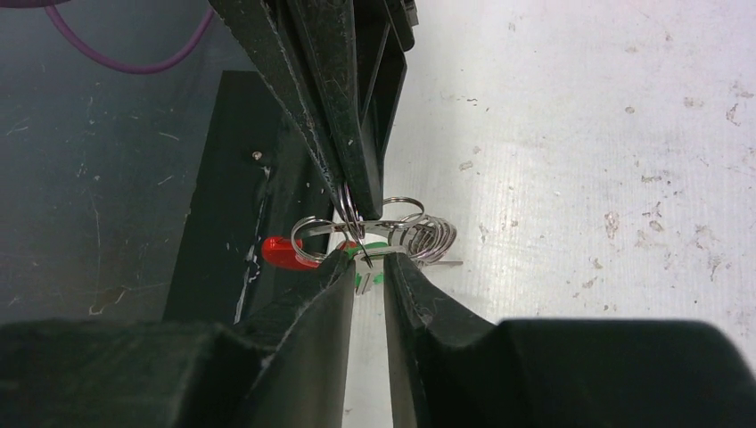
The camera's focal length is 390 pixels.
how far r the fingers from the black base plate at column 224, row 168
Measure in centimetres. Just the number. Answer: 26.2
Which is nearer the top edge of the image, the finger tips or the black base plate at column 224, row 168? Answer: the black base plate at column 224, row 168
